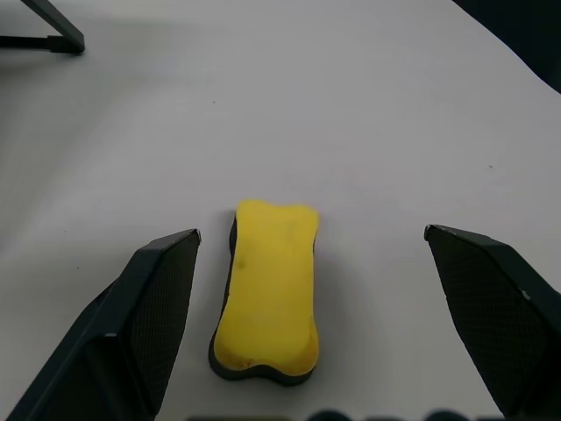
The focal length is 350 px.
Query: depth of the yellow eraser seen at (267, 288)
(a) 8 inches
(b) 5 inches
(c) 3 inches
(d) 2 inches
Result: (b)
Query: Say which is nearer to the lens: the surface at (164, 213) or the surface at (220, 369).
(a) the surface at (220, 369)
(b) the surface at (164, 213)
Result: (a)
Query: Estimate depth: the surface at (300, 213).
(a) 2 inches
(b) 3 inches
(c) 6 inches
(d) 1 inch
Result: (c)
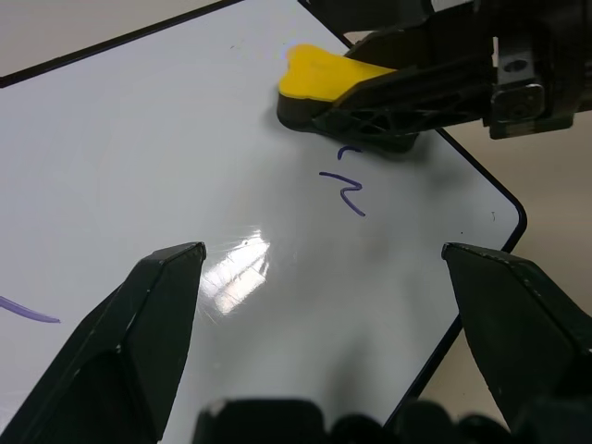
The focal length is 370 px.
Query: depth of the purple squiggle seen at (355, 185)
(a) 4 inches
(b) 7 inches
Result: (b)
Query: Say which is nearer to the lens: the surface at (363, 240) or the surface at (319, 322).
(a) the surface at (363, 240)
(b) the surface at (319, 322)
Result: (b)
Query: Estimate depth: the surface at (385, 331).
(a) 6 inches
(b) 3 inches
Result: (a)
